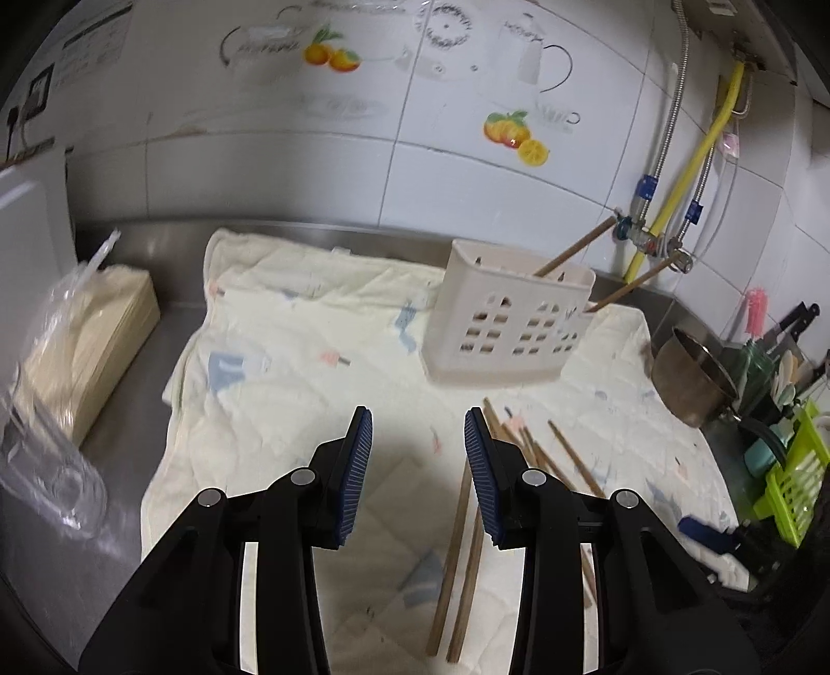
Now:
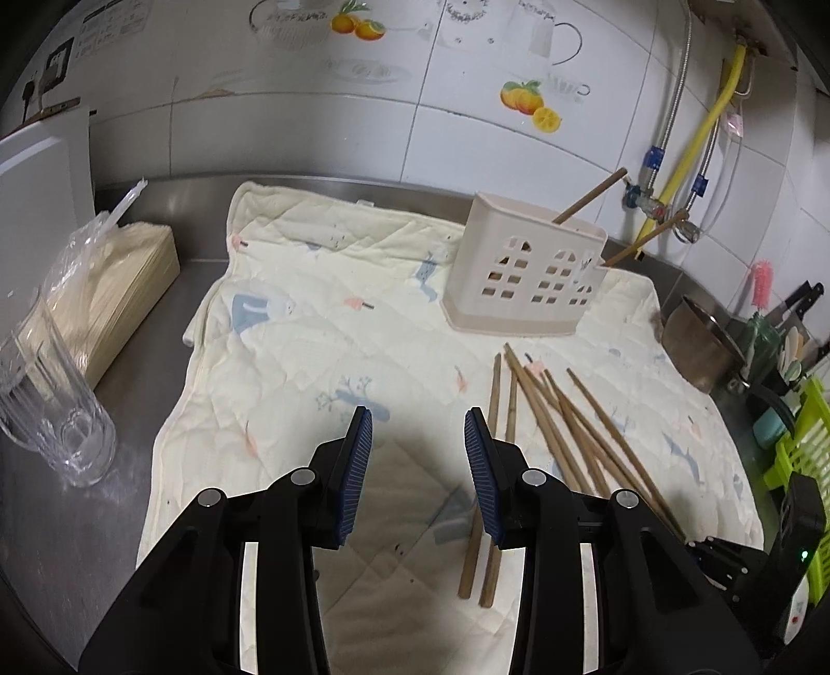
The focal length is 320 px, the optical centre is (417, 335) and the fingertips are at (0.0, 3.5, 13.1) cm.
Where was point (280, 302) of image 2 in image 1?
[256, 359]
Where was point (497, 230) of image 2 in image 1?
[475, 288]
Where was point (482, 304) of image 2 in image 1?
[460, 359]
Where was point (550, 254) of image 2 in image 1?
[531, 307]
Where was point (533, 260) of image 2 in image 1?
[513, 315]
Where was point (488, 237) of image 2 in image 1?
[466, 295]
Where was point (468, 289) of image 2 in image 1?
[446, 346]
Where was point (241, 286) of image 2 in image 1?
[218, 341]
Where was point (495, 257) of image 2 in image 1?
[473, 314]
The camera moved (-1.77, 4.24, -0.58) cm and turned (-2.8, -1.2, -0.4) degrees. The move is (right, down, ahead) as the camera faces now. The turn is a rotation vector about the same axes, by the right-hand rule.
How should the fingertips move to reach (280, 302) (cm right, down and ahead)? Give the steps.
Match in image 1: (256, 359)
Lens distortion: too large to triangulate
Depth by eye ~ 30.9 cm
Right of the camera ~ -14.2 cm
Down from the camera ~ -3.4 cm
Offset = (right, down, depth) - fingertips = (-14.2, -3.4, 30.9) - (0.0, 3.5, 13.1) = (-14.2, -6.9, 17.8) cm
If I closed now, would that point be between the fingertips? no
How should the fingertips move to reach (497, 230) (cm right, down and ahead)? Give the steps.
Match in image 1: (475, 288)
Lens distortion: too large to triangulate
Depth by eye ~ 27.7 cm
Right of the camera ~ 7.3 cm
Down from the camera ~ -9.7 cm
Offset = (right, down, depth) - fingertips = (7.3, -9.7, 27.7) - (0.0, 3.5, 13.1) = (7.3, -13.2, 14.6) cm
If I closed now, would that point be between the fingertips? no
